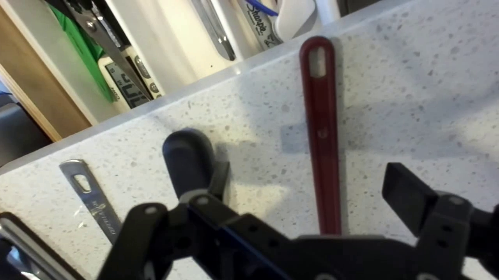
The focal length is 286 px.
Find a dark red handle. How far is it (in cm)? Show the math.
Location: (323, 116)
Opposite edges: (308, 137), (337, 134)
Size in pixels = sqrt((337 - 308)^2 + (137 - 134)^2) = 29 px
Real size ≈ 1.9 cm
Distance = focal length * real size / size in pixels = 286 * 1.9 / 29 = 18.7 cm
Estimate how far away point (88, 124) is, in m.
0.330
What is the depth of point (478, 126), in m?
0.181
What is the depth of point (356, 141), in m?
0.192
